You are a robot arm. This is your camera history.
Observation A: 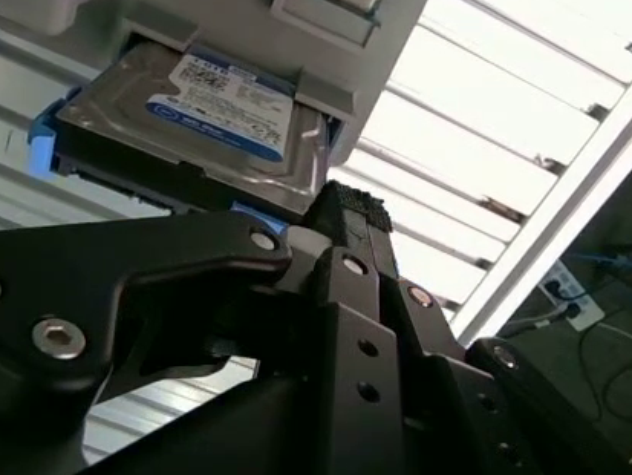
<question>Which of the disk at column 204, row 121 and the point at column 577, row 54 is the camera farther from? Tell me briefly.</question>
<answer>The point at column 577, row 54, I'd say.</answer>
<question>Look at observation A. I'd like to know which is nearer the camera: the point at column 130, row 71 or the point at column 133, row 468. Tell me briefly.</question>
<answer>It's the point at column 133, row 468.</answer>
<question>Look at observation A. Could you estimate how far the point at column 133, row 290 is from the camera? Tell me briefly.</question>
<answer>About 0.089 metres.</answer>
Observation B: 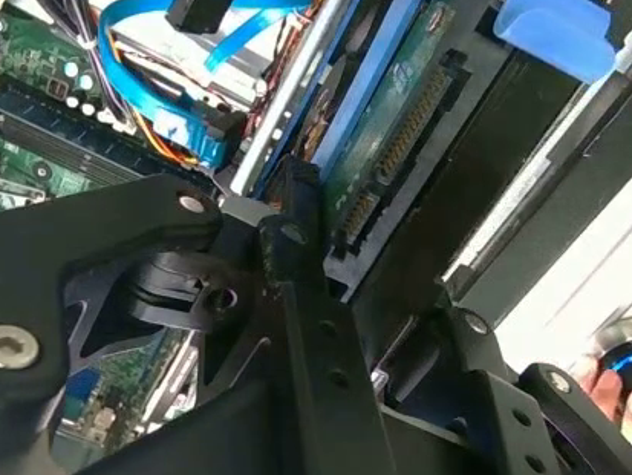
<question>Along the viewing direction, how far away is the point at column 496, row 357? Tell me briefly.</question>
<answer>Estimated at 0.116 metres.</answer>
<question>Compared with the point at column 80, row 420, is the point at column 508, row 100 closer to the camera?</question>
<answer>Yes.</answer>
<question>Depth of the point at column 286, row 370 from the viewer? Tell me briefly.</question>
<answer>Roughly 0.081 metres from the viewpoint.</answer>
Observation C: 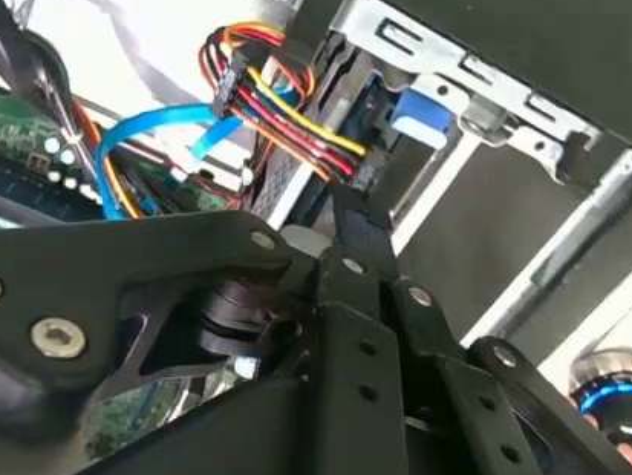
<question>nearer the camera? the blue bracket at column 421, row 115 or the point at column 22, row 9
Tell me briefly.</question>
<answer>Pretty sure it's the blue bracket at column 421, row 115.</answer>
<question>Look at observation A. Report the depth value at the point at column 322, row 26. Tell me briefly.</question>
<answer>0.328 metres.</answer>
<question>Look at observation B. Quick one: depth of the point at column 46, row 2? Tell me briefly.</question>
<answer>0.252 metres, roughly.</answer>
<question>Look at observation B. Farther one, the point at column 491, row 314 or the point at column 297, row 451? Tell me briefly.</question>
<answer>Looks like the point at column 491, row 314.</answer>
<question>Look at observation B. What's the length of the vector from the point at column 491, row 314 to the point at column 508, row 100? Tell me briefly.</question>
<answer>They're about 0.121 metres apart.</answer>
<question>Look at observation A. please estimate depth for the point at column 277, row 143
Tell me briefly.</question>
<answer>Depth: 0.267 metres.</answer>
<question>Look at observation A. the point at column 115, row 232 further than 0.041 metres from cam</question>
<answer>Yes.</answer>
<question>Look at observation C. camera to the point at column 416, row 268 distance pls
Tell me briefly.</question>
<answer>Close to 0.325 metres.</answer>
